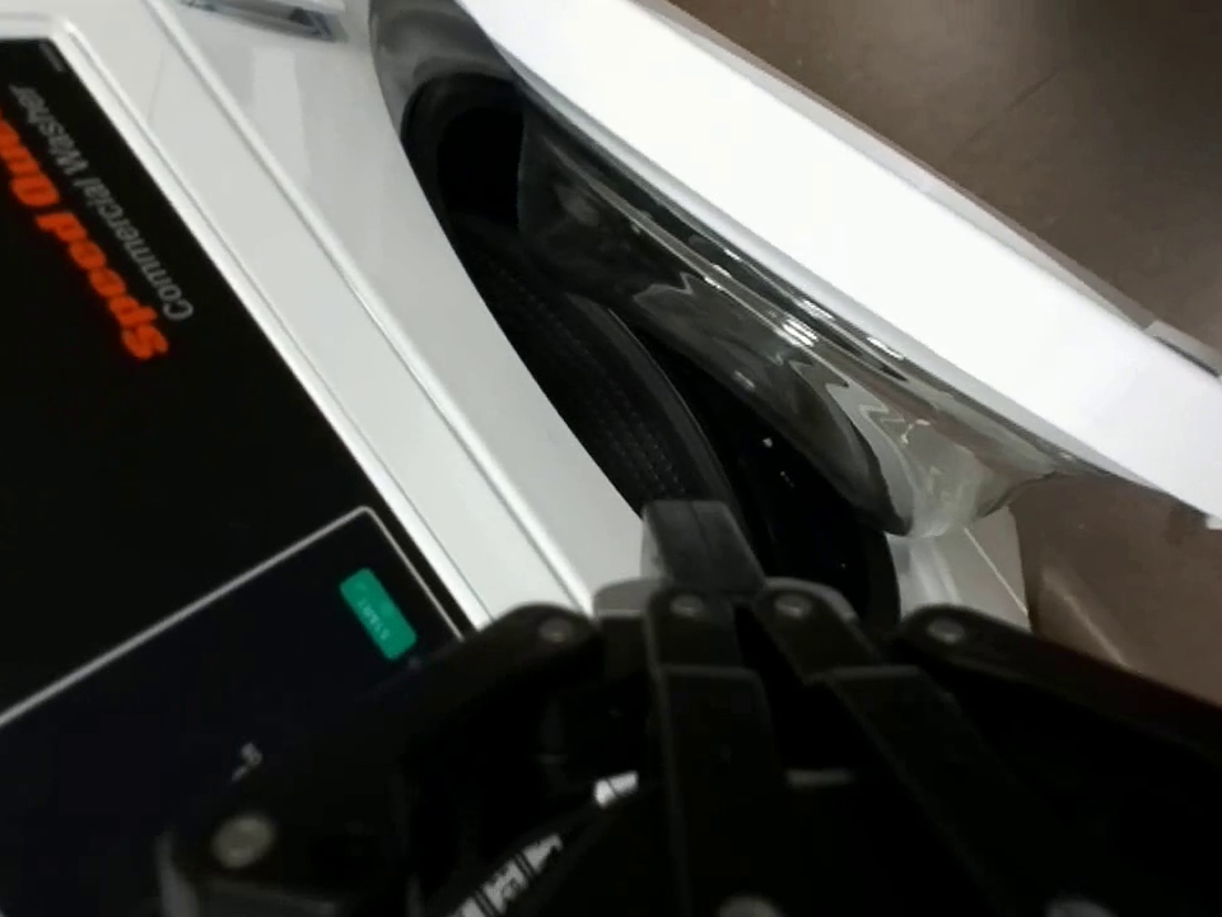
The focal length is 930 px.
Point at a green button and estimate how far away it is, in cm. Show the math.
Pixel: (378, 613)
Edge pixels: (350, 575), (406, 653)
Apparent size = √((406 - 350)² + (653 - 575)²) = 96 px
True size ≈ 2.4 cm
Distance from the camera = focal length × true size / apparent size = 930 × 2.4 / 96 = 23.2 cm
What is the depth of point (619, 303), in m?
0.518
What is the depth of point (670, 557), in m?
0.147
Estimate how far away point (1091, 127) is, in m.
0.872
